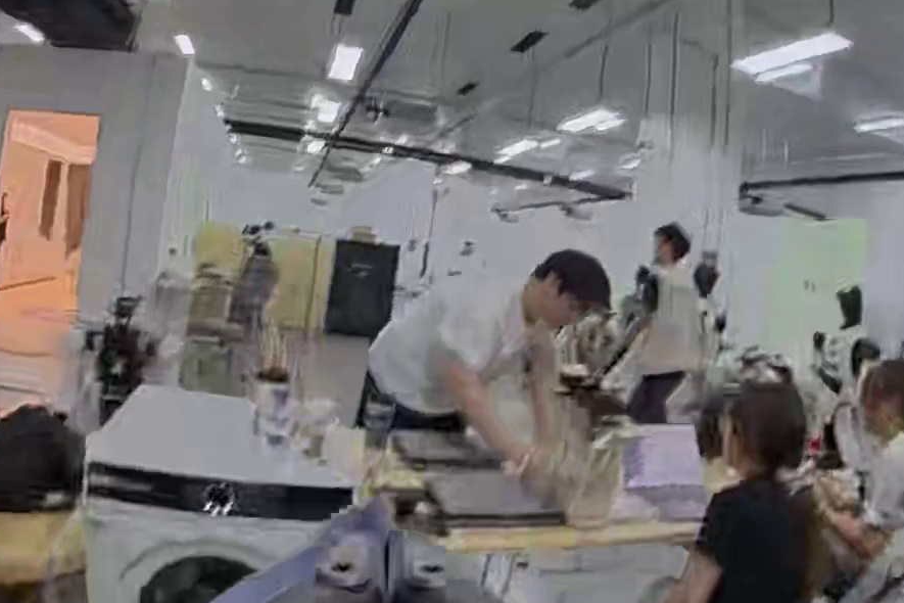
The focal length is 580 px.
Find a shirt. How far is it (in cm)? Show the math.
Pixel: (472, 325)
Opposite edges: (383, 391), (520, 297)
Size in pixels = sqrt((520 - 383)**2 + (391 - 297)**2) = 166 px
Actual size ~ 55.4 cm
Distance = focal length * actual size / size in pixels = 580 * 55.4 / 166 = 193.6 cm
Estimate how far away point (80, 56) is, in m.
5.265
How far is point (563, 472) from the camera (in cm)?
134.4
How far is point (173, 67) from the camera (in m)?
5.606
